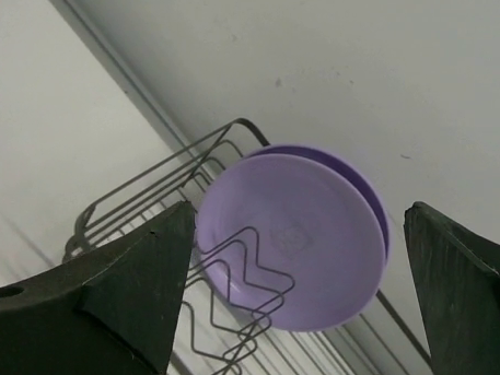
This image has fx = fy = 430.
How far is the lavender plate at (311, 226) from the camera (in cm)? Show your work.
Physical size ≈ 19.8 cm
Edge pixels: (206, 194), (378, 289)
Size in pixels = √((378 - 206)² + (289 - 194)²) = 196 px
Depth = focal length × physical size / size in pixels = 430 × 19.8 / 196 = 43.4 cm
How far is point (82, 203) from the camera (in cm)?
40.9
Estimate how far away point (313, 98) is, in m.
0.532
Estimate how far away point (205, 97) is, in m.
0.576
